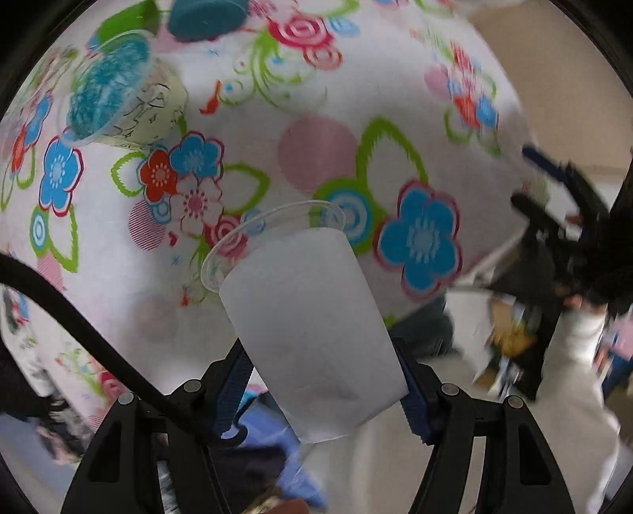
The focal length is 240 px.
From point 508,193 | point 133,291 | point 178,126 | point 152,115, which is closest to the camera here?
point 152,115

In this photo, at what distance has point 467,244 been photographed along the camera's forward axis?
186 millimetres

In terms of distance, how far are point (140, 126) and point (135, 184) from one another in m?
0.056

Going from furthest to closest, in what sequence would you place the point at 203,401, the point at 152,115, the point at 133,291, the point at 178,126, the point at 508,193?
the point at 508,193, the point at 133,291, the point at 178,126, the point at 152,115, the point at 203,401

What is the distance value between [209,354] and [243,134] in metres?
0.168

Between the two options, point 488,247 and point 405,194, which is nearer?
point 405,194

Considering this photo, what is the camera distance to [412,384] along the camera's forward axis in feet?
0.272

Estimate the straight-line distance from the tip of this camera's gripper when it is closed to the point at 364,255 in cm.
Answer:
7.5

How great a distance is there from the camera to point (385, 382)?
8.6 cm

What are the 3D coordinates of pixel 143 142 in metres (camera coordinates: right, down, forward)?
(-0.118, -0.090, 0.113)

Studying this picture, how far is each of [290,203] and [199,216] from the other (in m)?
0.065

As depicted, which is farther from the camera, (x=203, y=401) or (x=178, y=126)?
(x=178, y=126)

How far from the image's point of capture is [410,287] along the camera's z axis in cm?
18.6

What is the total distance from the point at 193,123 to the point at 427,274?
0.216 meters

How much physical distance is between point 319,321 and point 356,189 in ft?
0.367

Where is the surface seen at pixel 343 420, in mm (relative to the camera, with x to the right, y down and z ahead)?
(10, 57, 83)

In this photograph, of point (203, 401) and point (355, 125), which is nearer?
point (203, 401)

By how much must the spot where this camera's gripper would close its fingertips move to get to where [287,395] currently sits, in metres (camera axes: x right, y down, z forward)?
(-0.012, 0.011, -0.044)

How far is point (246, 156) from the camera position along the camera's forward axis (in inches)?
5.75

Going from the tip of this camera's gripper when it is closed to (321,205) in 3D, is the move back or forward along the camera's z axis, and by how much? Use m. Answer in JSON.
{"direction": "forward", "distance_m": 0.030}

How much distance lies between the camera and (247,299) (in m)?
0.089

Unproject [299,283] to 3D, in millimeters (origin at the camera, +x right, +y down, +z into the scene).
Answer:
(-7, 3, 87)

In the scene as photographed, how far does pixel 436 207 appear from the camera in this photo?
0.570ft

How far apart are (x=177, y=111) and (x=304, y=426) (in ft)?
0.653

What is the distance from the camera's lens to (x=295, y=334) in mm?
85

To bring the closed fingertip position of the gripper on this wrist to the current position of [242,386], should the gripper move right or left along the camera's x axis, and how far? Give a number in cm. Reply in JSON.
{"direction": "left", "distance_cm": 3.2}

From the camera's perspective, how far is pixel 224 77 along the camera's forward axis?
12.6 centimetres
